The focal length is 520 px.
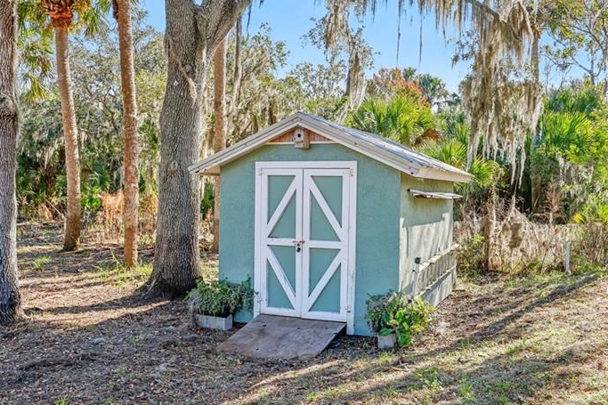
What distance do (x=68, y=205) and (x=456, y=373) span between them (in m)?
10.5

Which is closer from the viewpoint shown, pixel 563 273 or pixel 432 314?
pixel 432 314

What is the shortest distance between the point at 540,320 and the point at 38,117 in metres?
19.0

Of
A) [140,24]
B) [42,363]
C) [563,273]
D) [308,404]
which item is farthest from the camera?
[140,24]

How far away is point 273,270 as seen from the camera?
6.58m

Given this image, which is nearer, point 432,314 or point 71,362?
point 71,362

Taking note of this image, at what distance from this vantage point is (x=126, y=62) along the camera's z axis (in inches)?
380

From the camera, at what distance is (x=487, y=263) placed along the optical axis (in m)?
10.2

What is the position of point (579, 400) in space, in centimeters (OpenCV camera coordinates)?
(216, 155, 395)

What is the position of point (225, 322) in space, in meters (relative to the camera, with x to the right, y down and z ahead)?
(-0.98, 1.52, 6.69)

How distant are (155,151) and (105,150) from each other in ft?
12.3

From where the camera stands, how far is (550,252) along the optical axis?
9571 millimetres

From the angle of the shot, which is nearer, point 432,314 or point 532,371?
point 532,371

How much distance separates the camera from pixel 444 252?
820 centimetres

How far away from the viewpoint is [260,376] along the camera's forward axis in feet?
16.4

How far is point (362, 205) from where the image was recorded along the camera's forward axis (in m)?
6.15

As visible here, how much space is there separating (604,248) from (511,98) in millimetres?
3347

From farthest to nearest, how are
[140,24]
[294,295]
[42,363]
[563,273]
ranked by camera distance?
[140,24]
[563,273]
[294,295]
[42,363]

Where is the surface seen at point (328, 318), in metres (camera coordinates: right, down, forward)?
(0.30, 1.41, 6.33)

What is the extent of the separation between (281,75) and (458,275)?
9.97 m

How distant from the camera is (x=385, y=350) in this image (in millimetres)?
5700

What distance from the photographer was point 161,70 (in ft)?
59.6

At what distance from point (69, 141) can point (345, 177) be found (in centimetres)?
817
